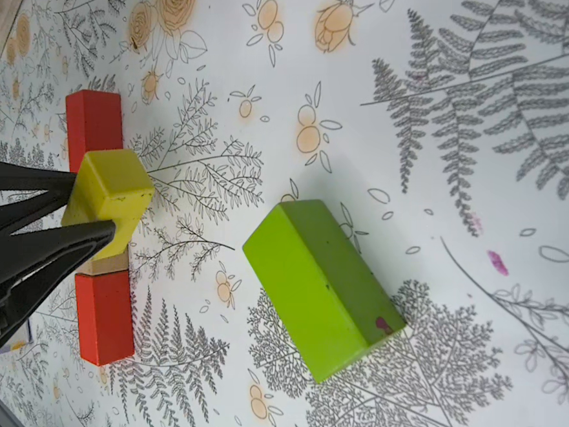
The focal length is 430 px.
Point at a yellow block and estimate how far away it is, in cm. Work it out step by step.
Position in the image: (115, 187)
Edges: (72, 192), (142, 218)
Size in the image = √((142 - 72)² + (218 - 192)²) = 75 px
Real size ≈ 4.0 cm
Distance = focal length × real size / size in the image = 430 × 4.0 / 75 = 22.9 cm
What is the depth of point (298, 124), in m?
0.200
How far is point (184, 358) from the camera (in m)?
0.278
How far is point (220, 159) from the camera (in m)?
0.240
